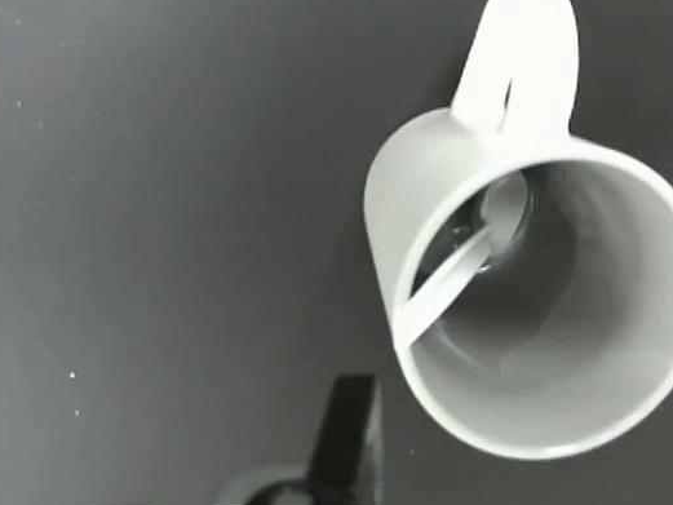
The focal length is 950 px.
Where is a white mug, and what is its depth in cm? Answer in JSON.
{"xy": [540, 260], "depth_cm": 37.4}
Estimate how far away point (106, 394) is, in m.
0.360
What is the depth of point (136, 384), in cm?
36.1
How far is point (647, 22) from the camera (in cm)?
35.8
